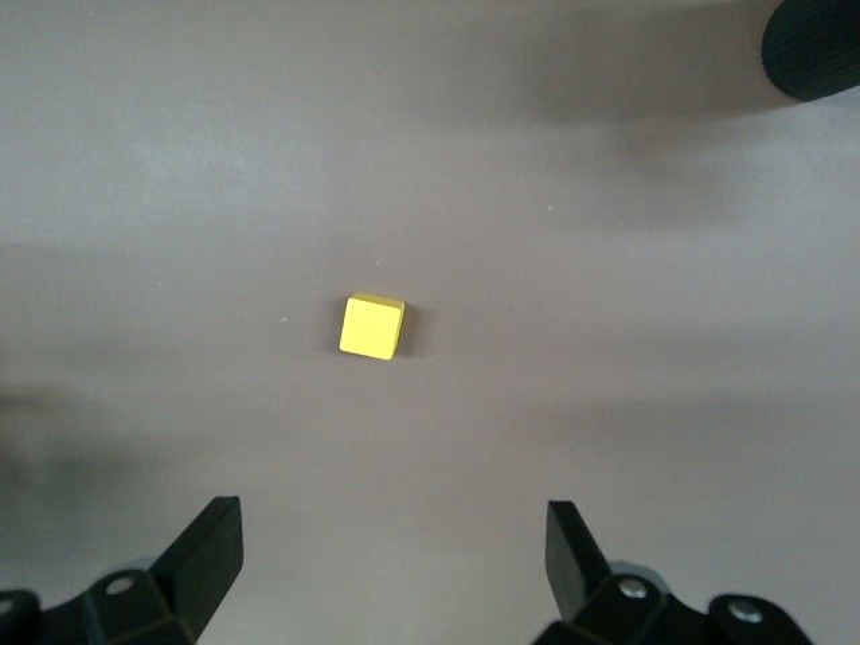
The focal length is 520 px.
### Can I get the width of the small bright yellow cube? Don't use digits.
five centimetres

